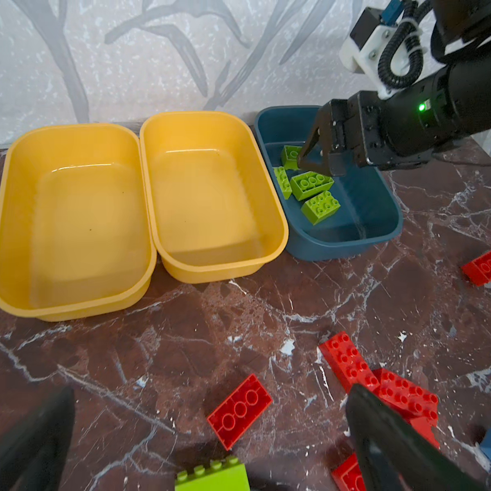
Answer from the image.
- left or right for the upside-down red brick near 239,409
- Right
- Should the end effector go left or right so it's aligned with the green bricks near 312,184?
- Right
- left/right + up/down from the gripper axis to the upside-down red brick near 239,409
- 3.3 centimeters to the right, 18.1 centimeters down
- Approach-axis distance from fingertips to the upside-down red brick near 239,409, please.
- 12.0 centimeters
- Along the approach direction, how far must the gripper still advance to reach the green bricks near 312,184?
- 36.1 centimeters
